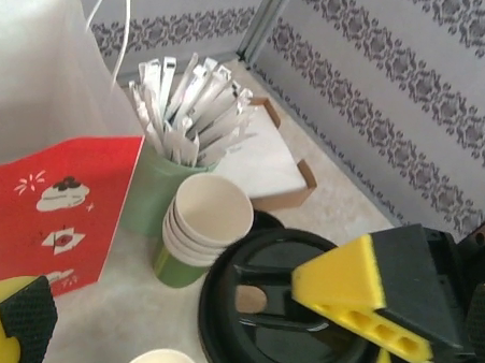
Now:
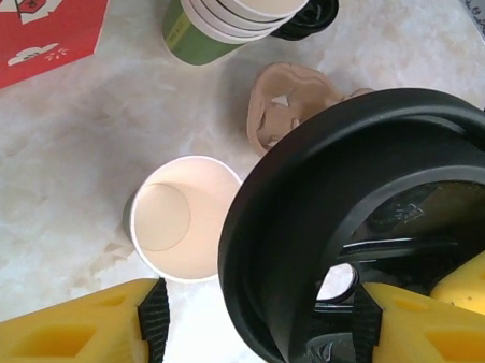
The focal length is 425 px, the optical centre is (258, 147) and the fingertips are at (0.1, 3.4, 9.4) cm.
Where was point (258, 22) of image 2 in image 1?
[215, 248]
